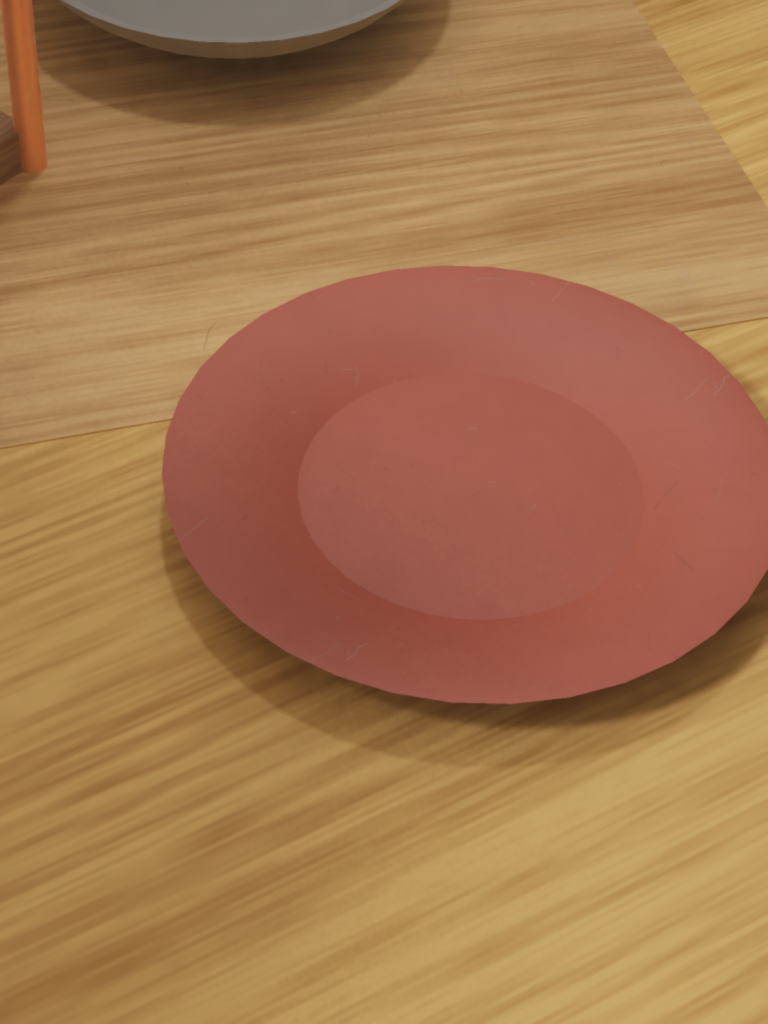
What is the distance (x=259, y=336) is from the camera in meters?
0.66

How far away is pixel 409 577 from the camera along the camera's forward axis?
0.61 m

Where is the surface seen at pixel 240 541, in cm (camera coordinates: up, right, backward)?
(-0.8, -3.9, -60.4)

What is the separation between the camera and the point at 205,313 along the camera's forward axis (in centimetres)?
68.8

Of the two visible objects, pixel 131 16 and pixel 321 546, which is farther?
pixel 131 16

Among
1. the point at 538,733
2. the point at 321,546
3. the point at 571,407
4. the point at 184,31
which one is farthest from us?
the point at 184,31

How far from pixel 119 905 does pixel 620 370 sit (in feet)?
0.76

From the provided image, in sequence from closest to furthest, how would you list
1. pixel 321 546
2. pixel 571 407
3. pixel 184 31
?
1. pixel 321 546
2. pixel 571 407
3. pixel 184 31

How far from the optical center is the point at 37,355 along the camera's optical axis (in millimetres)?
672

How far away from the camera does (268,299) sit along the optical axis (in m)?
0.69

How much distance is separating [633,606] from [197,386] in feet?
0.48

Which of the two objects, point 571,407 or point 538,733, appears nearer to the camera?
point 538,733

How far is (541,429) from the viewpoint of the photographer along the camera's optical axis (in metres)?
0.65

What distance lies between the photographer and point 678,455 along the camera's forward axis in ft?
2.09

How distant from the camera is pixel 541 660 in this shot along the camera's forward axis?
1.893 ft

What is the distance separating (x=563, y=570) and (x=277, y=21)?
0.28m

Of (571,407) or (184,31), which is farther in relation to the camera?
(184,31)

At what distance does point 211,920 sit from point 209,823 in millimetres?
29

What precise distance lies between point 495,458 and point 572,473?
2.3 centimetres

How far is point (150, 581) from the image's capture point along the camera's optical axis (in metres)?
0.61

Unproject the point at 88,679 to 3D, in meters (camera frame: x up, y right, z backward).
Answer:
(-0.045, -0.079, -0.584)

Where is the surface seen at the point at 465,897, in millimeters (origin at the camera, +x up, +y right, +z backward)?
(-95, 20, -539)
